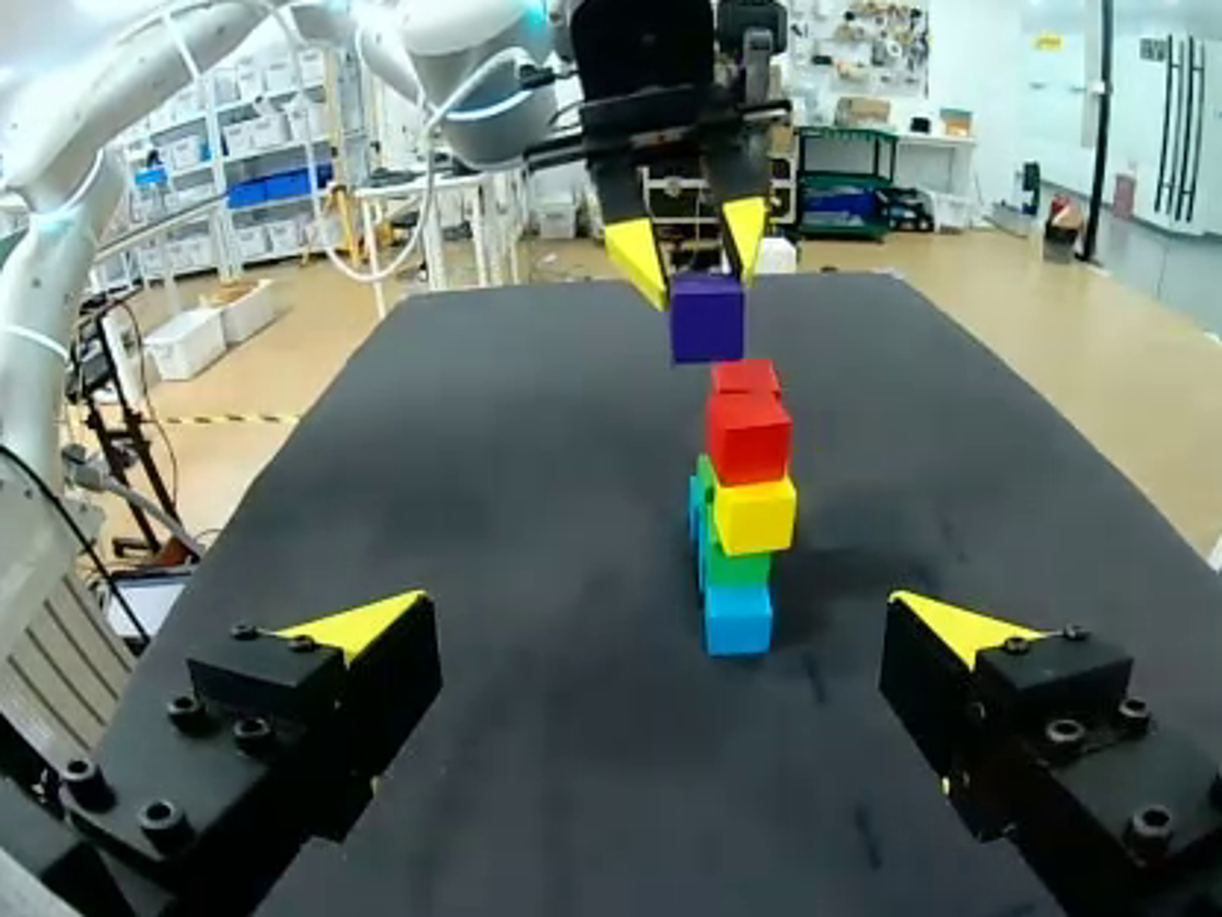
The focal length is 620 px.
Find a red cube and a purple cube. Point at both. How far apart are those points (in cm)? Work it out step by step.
Red cube: at (753, 433), depth ≈ 25.6 cm
Purple cube: at (706, 301), depth ≈ 24.3 cm
Gap across the image ≈ 5.7 cm
Depth gap = 25.6 - 24.3 = 1.3 cm
Distance = √(gap across the image² + depth gap²) = √(5.7² + 1.3²) = 5.8 cm
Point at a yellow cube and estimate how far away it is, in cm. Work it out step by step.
Location: (753, 515)
Opposite edges: (714, 522), (793, 512)
Apparent span = √((793 - 714)² + (522 - 512)²) = 80 px
True span ≈ 3.4 cm
Depth = focal length × true span / apparent span = 620 × 3.4 / 80 = 26.4 cm
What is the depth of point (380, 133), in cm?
360.1
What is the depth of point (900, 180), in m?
4.437
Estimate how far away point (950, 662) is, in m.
0.075
